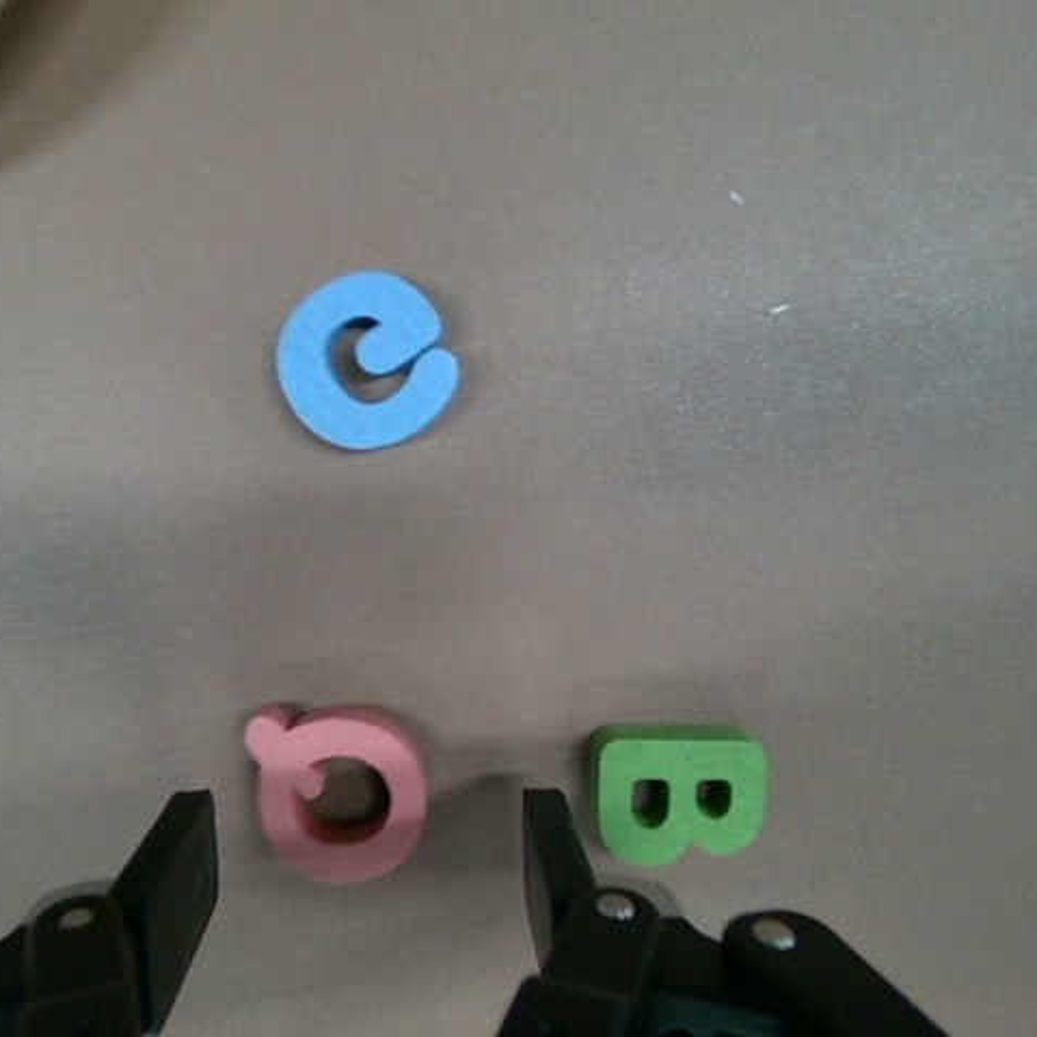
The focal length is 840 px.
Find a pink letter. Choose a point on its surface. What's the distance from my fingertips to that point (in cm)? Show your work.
Where the fingertips would meet: pixel (367, 826), depth ≈ 16.4 cm
Pink letter: pixel (290, 750), depth ≈ 15.9 cm
Ahead = object depth - fingertip depth = 15.9 - 16.4 = -0.5 cm
Right of the fingertips ≈ -1.4 cm
Down from the fingertips ≈ -1.6 cm
Total distance = √(ahead² + right² + down²) = √((-0.5)² + (-1.4)² + (-1.6)²) = 2.2 cm
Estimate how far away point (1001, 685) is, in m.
0.16
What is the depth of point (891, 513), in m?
0.16
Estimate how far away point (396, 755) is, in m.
0.16
